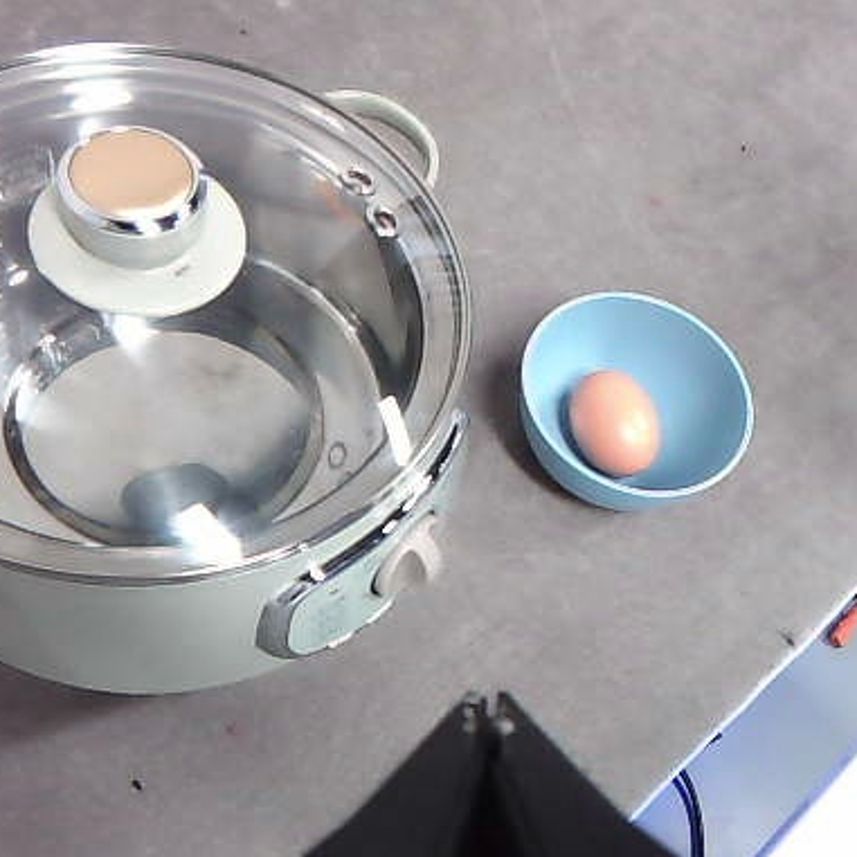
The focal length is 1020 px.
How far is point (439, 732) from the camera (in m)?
0.118
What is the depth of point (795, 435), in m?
0.574
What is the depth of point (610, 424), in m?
0.503
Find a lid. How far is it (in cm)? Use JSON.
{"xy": [122, 295], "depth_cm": 33.5}
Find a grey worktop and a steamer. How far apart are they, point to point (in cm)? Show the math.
Grey worktop: pixel (831, 250), depth ≈ 64.1 cm
Steamer: pixel (91, 612), depth ≈ 34.2 cm
Gap across the image ≈ 40.1 cm
Depth gap = 64.1 - 34.2 = 29.9 cm
Total distance = √(gap across the image² + depth gap²) = √(40.1² + 29.9²) = 50.0 cm
